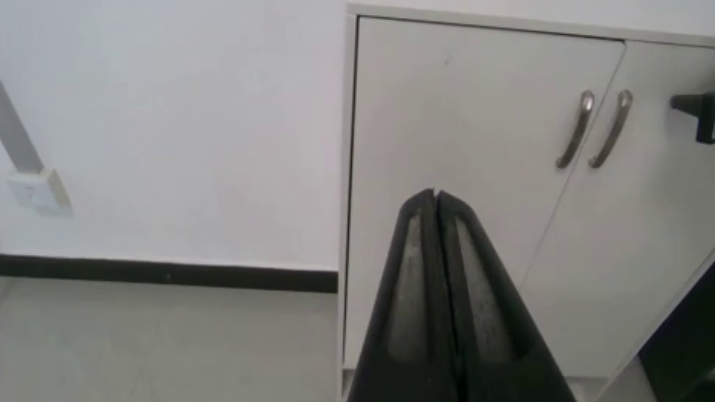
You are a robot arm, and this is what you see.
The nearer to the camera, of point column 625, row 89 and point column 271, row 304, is point column 625, row 89.
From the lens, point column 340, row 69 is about 0.60 metres away.
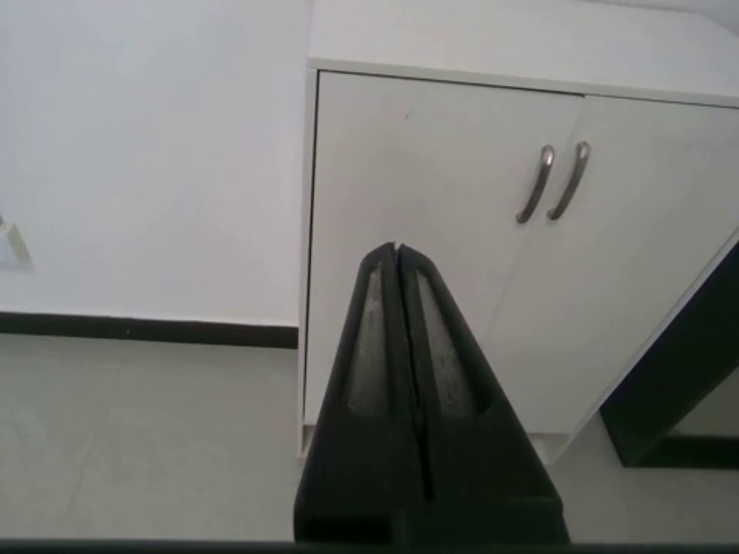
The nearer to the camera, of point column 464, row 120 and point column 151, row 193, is point column 464, row 120.
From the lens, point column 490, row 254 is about 0.45 metres away.
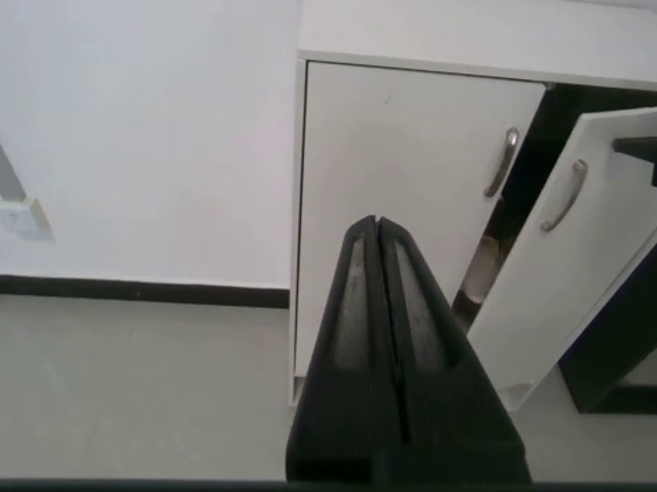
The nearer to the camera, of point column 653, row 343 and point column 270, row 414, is point column 653, row 343.
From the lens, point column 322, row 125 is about 0.36 metres away.
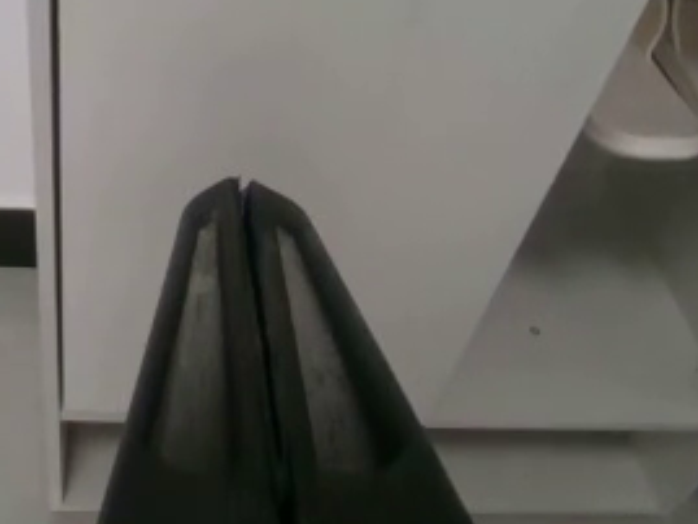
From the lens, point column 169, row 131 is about 0.28 metres away.
